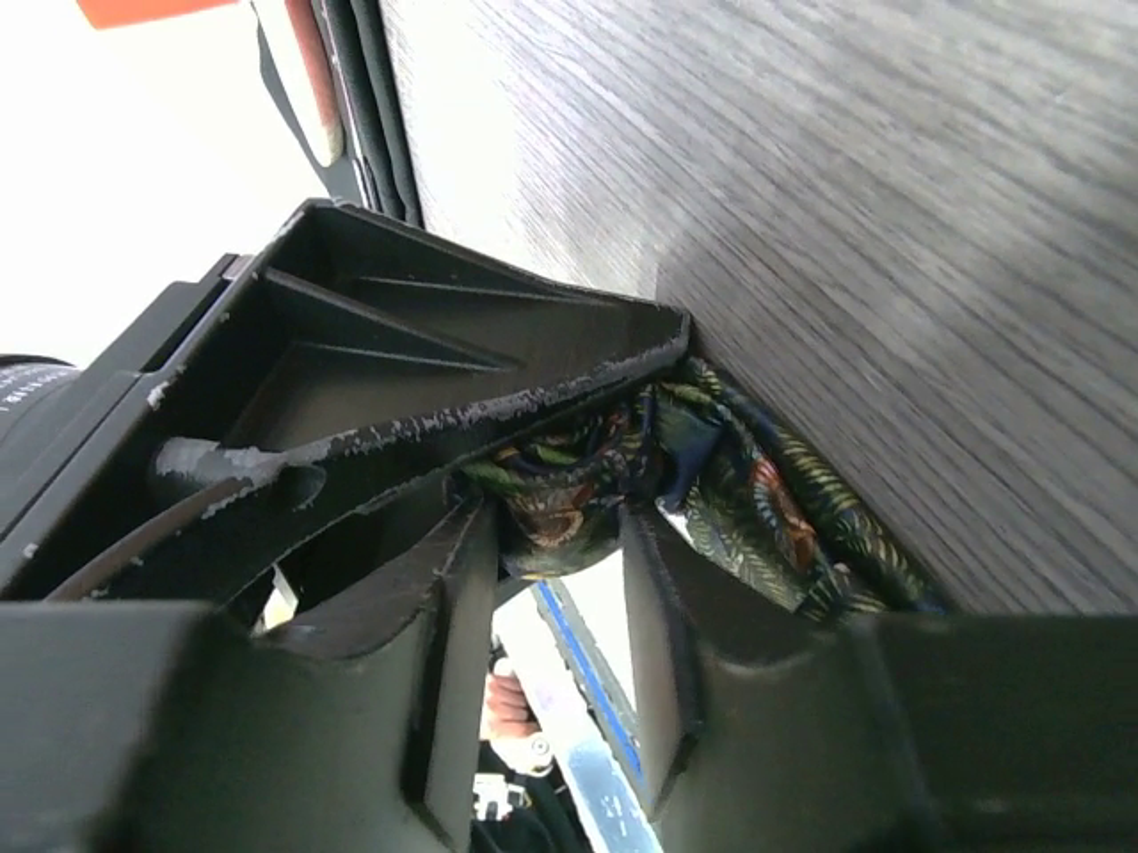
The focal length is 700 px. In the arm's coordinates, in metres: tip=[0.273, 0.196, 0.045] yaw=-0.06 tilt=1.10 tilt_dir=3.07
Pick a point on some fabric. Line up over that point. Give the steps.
Fabric: pixel (689, 445)
Spot straight below the gripper: (558, 509)
Error right in the image ≈ 0.007 m
Error up in the image ≈ 0.015 m
Image right, in the arm's axes = (cos(yaw), sin(yaw)) = (cos(-0.06), sin(-0.06)) = (0.998, -0.060)
Image up, in the arm's axes = (-sin(yaw), cos(yaw)) = (0.060, 0.998)
Move = error right × image right + error up × image up = 0.007 × (0.998, -0.060) + 0.015 × (0.060, 0.998) = (0.008, 0.015) m
Target = tip + move = (0.273, 0.196) + (0.008, 0.015) = (0.281, 0.211) m
Length of the move = √(0.008² + 0.015²) = 0.017 m
Lined up before the move (within 0.02 m)? 0.017 < 0.02, so yes
